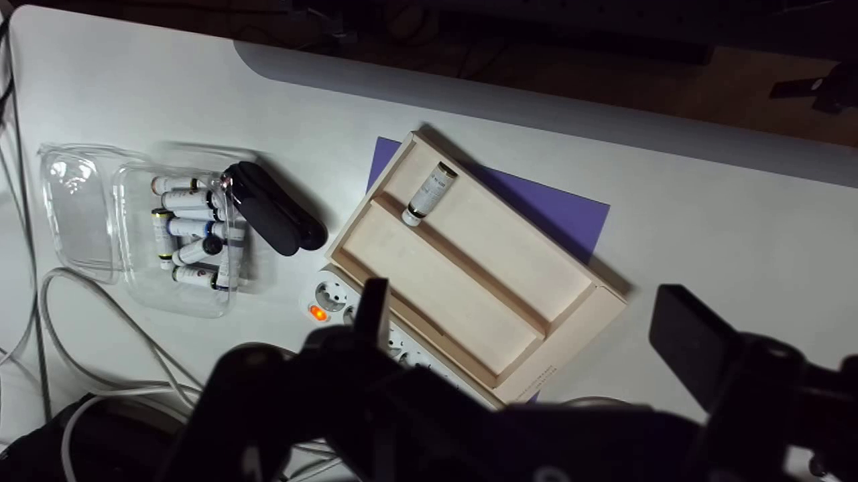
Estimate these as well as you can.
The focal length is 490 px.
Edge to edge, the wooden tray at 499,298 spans 18.1cm.
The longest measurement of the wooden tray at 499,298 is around 28.5cm.
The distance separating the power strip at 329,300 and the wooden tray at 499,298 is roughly 20.1cm.
